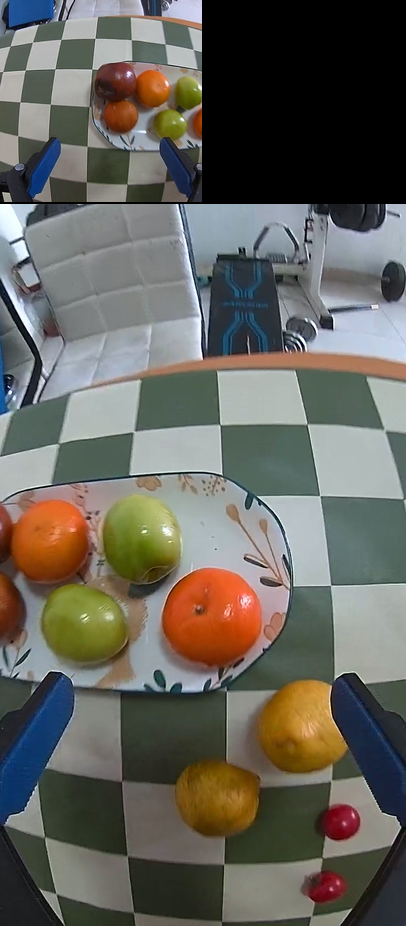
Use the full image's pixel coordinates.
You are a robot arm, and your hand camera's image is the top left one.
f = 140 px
Is the dark red apple at column 115, row 81 more than 0.03 m wide, edge to edge? Yep.
Of the floral oval plate at column 153, row 145 and the green-and-cream checked cloth at column 54, row 91, which one is farther from the camera? The green-and-cream checked cloth.
